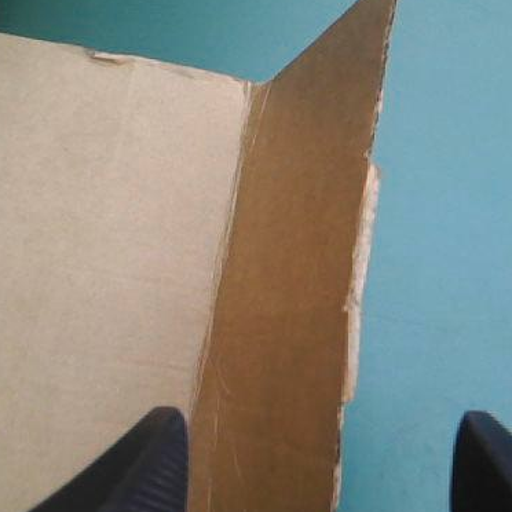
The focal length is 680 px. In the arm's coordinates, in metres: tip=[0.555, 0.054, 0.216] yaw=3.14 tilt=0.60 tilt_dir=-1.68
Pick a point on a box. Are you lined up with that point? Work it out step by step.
Box: at (117, 236)
Spot straight below the gripper: (288, 447)
Gap right in the image ≈ -0.066 m
Gap up in the image ≈ 0.075 m
Image right, in the arm's axes = (cos(yaw), sin(yaw)) = (cos(3.14), sin(3.14)) = (-1.000, 0.002)
Image up, in the arm's axes = (-sin(yaw), cos(yaw)) = (-0.002, -1.000)
Move = gap right * image right + gap up * image up = -0.066 * (-1.000, 0.002) + 0.075 * (-0.002, -1.000) = (0.066, -0.075) m
New position = tip + move = (0.555, 0.054) + (0.066, -0.075) = (0.621, -0.021) m
Length of the move = sqrt(0.066^2 + (-0.075)^2) = 0.100 m
Lined up (within 0.02 m)? 0.100 >= 0.02, so no
